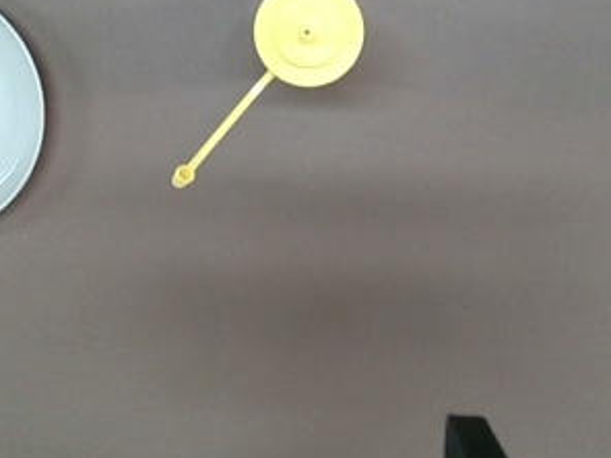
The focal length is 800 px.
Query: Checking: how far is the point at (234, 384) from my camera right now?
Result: The depth is 0.665 m.
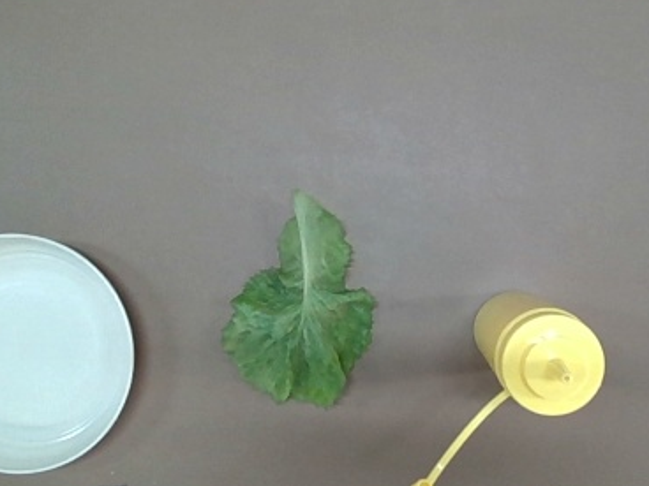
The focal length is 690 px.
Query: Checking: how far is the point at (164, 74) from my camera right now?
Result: The depth is 0.588 m.
